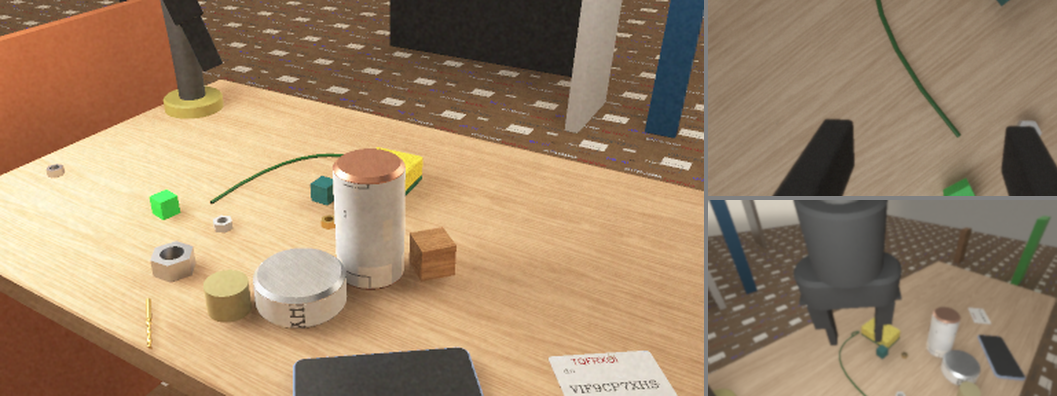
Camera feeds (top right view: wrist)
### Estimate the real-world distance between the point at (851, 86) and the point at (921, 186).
Approx. 0.107 m.

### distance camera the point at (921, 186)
Approx. 0.324 m.

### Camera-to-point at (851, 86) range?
Approx. 0.326 m.

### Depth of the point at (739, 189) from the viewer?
Approx. 0.343 m.

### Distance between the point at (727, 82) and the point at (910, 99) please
Approx. 0.157 m.

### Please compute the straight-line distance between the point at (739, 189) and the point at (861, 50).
Approx. 0.160 m.

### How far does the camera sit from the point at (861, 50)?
Approx. 0.324 m.

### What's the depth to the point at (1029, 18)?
Approx. 0.305 m.

